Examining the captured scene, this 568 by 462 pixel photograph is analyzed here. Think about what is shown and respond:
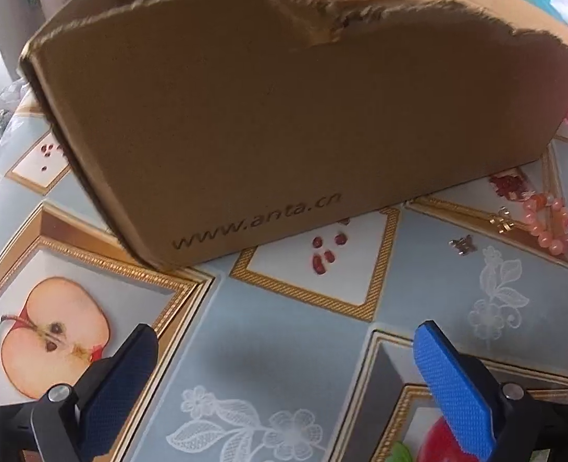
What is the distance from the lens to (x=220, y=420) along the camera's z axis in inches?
4.23

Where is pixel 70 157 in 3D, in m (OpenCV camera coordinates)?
(-0.063, -0.022, 0.077)

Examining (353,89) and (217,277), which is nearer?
(353,89)

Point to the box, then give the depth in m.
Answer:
[285, 126], 0.098 m

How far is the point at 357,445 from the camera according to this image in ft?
0.333

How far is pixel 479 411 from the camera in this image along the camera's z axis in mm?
60

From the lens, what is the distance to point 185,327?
129 millimetres

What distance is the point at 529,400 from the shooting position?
0.056 meters

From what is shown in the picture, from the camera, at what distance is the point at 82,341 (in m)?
0.121

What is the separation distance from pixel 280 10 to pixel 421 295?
13.0cm

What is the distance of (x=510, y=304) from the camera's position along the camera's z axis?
13.5cm

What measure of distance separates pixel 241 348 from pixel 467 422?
9.1 cm

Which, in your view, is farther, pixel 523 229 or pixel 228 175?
pixel 523 229

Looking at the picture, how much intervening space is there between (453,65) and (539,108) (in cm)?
10.5

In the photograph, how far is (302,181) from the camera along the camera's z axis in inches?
4.89

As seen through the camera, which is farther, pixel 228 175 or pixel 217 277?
pixel 217 277

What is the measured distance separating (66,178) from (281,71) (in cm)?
17.6

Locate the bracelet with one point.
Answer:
(551, 225)
